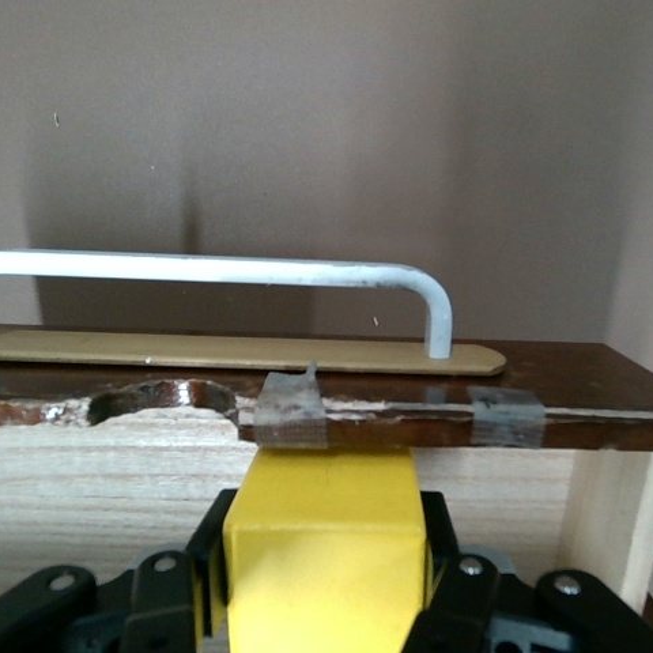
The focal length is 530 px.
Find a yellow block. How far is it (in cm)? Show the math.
Location: (325, 531)
Edges: (226, 551), (426, 551)
Apparent size = 426 - 226 = 200 px
True size ≈ 5.0 cm
Distance from the camera = focal length · true size / apparent size = 530 · 5.0 / 200 = 13.2 cm
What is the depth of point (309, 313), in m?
0.332
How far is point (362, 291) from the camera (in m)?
0.328
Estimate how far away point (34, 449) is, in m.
0.220
